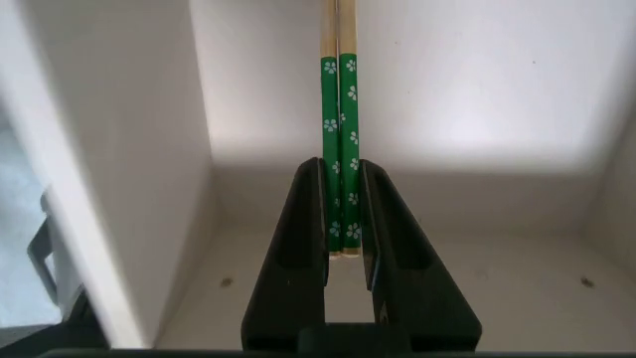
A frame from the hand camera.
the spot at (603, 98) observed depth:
22.5 cm.
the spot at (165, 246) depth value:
18.8 cm.
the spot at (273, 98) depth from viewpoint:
24.2 cm.
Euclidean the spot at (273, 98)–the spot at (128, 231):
13.5 cm.
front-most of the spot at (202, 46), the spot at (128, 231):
The spot at (128, 231).
